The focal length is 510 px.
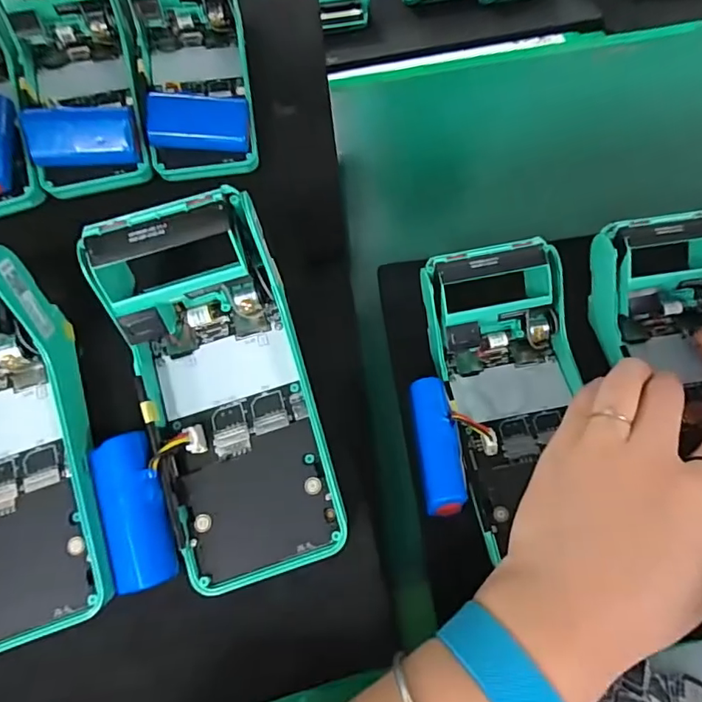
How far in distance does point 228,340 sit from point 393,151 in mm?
472

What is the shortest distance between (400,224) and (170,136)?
373mm

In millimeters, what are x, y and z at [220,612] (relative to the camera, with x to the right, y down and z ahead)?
(-63, 127, 259)

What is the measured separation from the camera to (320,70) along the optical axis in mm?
406

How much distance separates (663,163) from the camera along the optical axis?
0.542 m

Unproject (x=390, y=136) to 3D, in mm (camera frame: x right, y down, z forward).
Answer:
(50, -271, 638)

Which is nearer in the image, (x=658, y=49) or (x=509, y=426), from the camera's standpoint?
(x=509, y=426)

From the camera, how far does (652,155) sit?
21.66 inches

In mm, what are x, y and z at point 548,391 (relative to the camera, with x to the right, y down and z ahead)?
(115, 23, 293)

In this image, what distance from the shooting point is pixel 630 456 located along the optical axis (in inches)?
9.03

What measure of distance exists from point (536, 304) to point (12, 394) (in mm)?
275

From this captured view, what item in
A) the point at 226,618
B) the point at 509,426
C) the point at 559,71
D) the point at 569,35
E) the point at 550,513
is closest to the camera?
the point at 550,513

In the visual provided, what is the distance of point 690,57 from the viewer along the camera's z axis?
1.617ft

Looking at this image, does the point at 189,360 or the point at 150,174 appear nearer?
the point at 189,360

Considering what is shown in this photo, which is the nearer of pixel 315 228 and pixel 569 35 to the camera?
pixel 315 228

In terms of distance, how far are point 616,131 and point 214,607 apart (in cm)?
61.0

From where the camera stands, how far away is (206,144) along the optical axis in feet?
1.175

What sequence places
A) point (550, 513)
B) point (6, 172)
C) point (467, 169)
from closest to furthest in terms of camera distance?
point (550, 513), point (6, 172), point (467, 169)

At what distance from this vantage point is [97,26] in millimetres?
373

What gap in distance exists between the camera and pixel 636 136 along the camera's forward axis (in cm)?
55.4

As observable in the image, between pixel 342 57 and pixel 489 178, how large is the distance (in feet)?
0.804

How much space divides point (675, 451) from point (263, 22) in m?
0.418

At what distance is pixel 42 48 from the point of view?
384 millimetres
